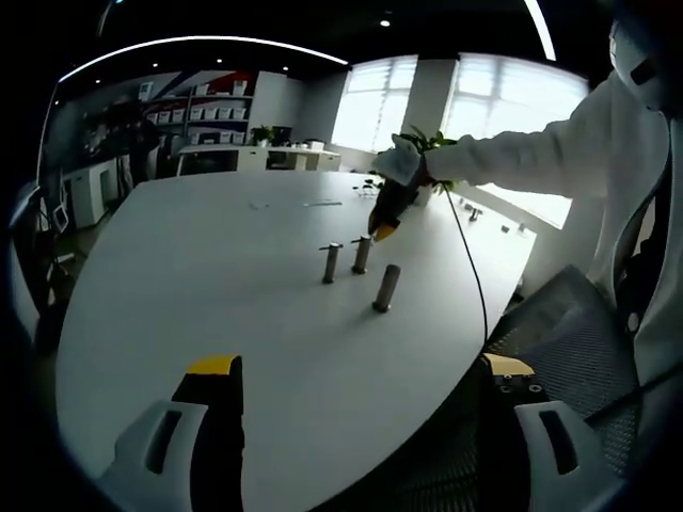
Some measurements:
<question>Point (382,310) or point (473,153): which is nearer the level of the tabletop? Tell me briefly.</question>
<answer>Of point (382,310) and point (473,153), point (382,310) is lower.</answer>
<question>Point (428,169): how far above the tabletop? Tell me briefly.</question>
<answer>Point (428,169) is 18.9 cm above the tabletop.</answer>
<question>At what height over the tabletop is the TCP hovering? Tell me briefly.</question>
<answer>The tool tip's height over the tabletop is 9.5 cm.</answer>
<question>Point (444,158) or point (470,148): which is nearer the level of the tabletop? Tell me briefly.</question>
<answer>The one that's lower is point (444,158).</answer>
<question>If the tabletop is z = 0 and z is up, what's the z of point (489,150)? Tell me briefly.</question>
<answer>Relative to the tabletop, the height of point (489,150) is 25.8 cm.</answer>
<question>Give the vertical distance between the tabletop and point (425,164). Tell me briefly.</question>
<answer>Measured up from the tabletop, point (425,164) is at 19.7 cm.</answer>
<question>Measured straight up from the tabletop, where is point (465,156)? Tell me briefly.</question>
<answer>Point (465,156) is 23.4 cm above the tabletop.</answer>
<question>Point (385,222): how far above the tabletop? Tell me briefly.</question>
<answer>Point (385,222) is 6.9 cm above the tabletop.</answer>
